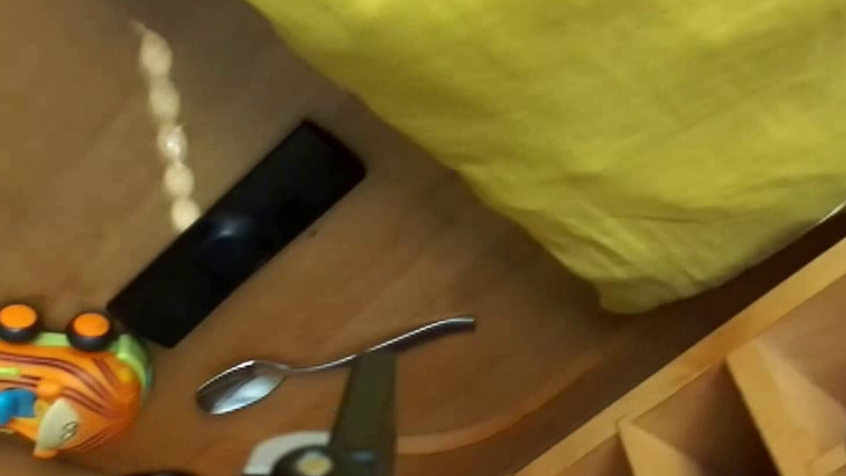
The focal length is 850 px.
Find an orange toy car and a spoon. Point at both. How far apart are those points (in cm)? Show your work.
Orange toy car: at (44, 386), depth: about 53.0 cm
Spoon: at (246, 383), depth: about 61.4 cm
Difference in the image plane: about 10.5 cm
Depth difference = 61.4 - 53.0 = 8.4 cm
Straight-line distance = sqrt(difference in the image plane^2 + depth difference^2) = sqrt(10.5^2 + 8.4^2) = 13.4 cm
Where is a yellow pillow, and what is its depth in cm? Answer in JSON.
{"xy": [672, 48], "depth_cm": 36.3}
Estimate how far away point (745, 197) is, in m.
0.443
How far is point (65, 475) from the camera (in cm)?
65.7
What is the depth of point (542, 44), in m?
0.358
